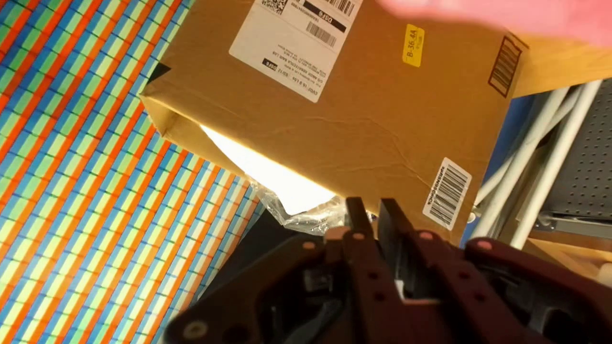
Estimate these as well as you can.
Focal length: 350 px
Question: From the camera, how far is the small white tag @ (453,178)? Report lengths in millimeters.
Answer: The camera is 421 mm from the small white tag @ (453,178).

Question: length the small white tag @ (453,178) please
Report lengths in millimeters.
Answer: About 74 mm, I think.

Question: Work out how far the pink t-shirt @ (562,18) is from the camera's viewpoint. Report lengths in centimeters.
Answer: Approximately 41.8 cm.

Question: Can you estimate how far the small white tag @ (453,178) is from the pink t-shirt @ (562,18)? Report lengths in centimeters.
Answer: That's roughly 23.0 cm.

